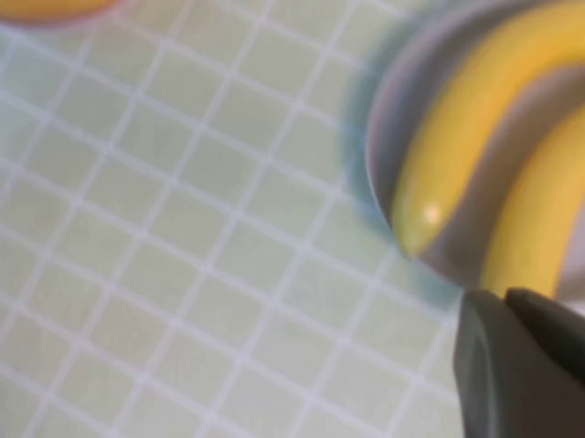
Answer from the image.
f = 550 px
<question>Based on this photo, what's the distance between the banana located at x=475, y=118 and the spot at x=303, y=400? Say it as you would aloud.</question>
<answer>Nineteen centimetres</answer>
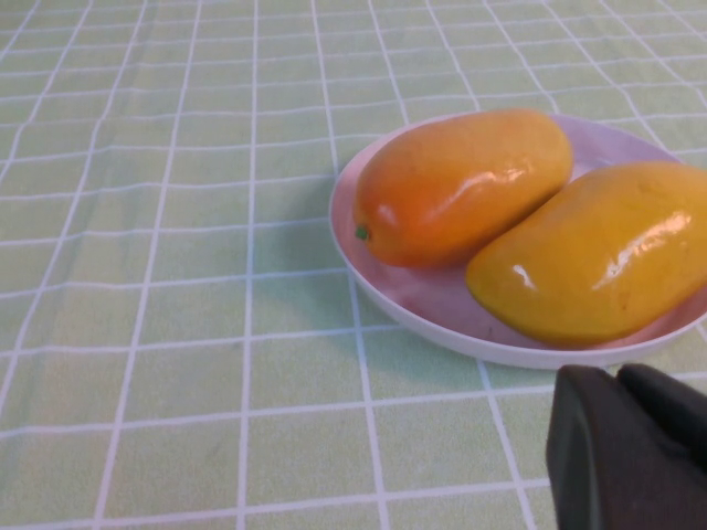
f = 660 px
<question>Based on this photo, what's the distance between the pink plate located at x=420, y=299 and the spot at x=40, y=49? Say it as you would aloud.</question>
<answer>Thirty-nine centimetres</answer>
